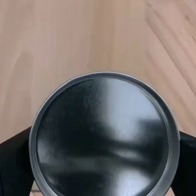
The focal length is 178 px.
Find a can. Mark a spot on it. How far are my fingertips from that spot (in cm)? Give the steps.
Where the fingertips would meet: at (100, 129), depth ≈ 10.9 cm
Can: at (104, 133), depth ≈ 7.9 cm
Forward = object depth - fingertip depth = 7.9 - 10.9 = -3.0 cm
Right of the fingertips ≈ -0.1 cm
Down from the fingertips ≈ -0.3 cm
Distance = √(forward² + right² + down²) = √((-3.0)² + (-0.1)² + (-0.3)²) = 3.0 cm
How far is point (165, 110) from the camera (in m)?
0.08
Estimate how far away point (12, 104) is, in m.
0.18
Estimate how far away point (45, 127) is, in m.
0.08
